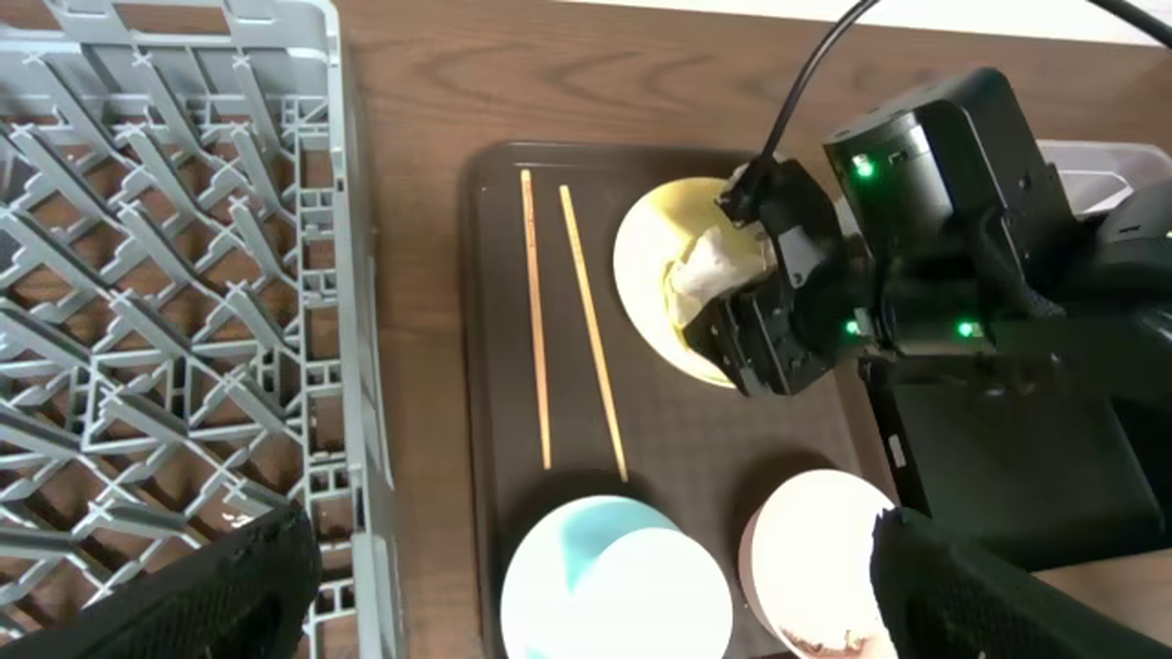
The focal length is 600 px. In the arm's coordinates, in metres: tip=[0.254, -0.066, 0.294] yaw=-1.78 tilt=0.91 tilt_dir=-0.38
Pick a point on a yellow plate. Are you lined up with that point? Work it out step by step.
Yellow plate: pixel (672, 213)
Where the gripper would land if lowered straight down: (477, 588)
Offset right in the picture ≈ 0.133 m
Offset up in the picture ≈ 0.286 m
Picture right, in the arm's axes = (cos(yaw), sin(yaw)) = (cos(-1.78), sin(-1.78)) = (-0.208, -0.978)
Picture up, in the arm's axes = (-sin(yaw), cos(yaw)) = (0.978, -0.208)
Move = offset right × picture right + offset up × picture up = 0.133 × (-0.208, -0.978) + 0.286 × (0.978, -0.208) = (0.252, -0.190) m
Target = tip + move = (0.254, -0.066) + (0.252, -0.190) = (0.506, -0.256) m
Length of the move = √(0.252² + (-0.190)²) = 0.316 m
Lined up (within 0.02 m)? 0.316 ≥ 0.02, so no
